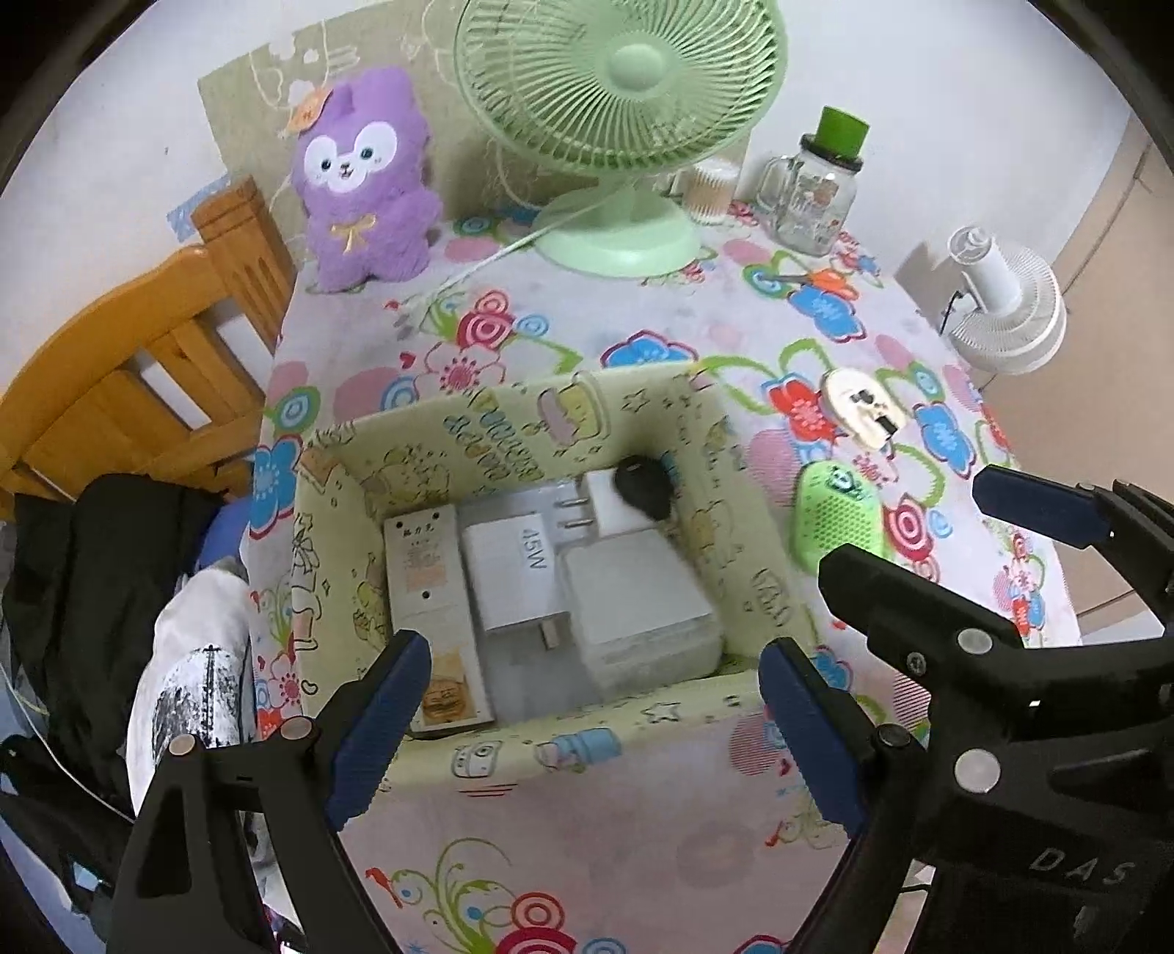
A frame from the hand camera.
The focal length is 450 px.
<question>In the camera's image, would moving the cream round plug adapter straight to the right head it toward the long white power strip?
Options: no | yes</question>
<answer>no</answer>
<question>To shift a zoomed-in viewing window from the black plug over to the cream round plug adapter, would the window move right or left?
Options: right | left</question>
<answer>right</answer>
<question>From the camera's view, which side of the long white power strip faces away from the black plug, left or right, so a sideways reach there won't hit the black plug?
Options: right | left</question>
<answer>left</answer>
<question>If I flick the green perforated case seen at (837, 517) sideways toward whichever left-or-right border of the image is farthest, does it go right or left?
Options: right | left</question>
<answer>left</answer>
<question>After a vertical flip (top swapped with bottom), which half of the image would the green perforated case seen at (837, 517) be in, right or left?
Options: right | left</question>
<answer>right</answer>
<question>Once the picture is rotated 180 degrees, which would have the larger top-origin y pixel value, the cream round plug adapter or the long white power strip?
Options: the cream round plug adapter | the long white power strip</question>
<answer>the cream round plug adapter</answer>
